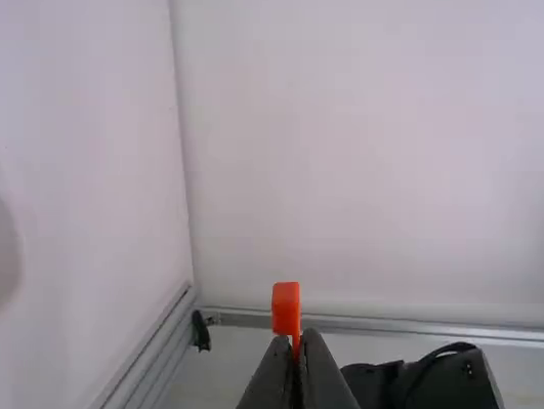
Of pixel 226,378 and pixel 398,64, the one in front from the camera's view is pixel 398,64.
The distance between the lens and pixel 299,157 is 90.0 cm.
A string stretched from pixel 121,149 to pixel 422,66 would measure 59.9 cm.
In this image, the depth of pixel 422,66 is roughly 79.5 cm.
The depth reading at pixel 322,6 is 79.8 cm.
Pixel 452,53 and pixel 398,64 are 10.7 cm apart.
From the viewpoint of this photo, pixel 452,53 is 77.8 cm away.
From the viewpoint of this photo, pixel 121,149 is 68.7 cm away.
